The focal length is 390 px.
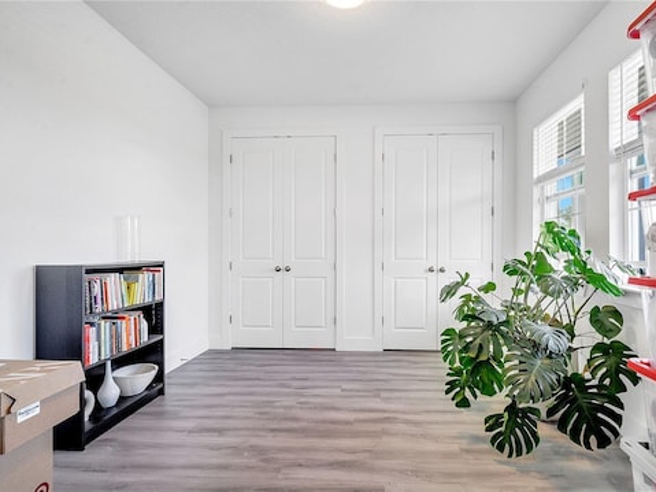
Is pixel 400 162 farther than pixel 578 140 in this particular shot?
Yes

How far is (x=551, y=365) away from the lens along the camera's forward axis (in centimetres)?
175

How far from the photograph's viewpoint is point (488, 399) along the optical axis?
2.69m

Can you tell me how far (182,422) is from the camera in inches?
98.4

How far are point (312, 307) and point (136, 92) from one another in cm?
246

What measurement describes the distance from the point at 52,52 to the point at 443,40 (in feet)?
7.94

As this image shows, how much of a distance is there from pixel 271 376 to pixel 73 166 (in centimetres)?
206

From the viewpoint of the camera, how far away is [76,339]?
7.24ft

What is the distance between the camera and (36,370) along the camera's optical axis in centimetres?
161

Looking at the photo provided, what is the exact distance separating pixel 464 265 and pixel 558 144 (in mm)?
1429

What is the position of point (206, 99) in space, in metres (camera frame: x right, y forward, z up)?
(-1.21, 4.09, 1.48)

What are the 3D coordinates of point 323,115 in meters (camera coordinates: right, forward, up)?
(-0.03, 4.14, 1.37)

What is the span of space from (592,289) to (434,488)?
1.65 metres

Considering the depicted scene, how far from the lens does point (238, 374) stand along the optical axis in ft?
11.2

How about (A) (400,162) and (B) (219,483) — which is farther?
(A) (400,162)

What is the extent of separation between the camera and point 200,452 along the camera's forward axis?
6.95 feet

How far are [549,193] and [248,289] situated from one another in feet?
10.1

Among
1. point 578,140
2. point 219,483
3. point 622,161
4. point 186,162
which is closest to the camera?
point 219,483

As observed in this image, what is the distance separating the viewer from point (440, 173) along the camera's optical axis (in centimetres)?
398

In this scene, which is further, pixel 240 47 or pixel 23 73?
pixel 240 47

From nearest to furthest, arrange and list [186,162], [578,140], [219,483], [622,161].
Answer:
[219,483] → [622,161] → [578,140] → [186,162]

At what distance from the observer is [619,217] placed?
2.22 meters

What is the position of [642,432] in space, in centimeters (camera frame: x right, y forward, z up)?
(169, 197, -100)
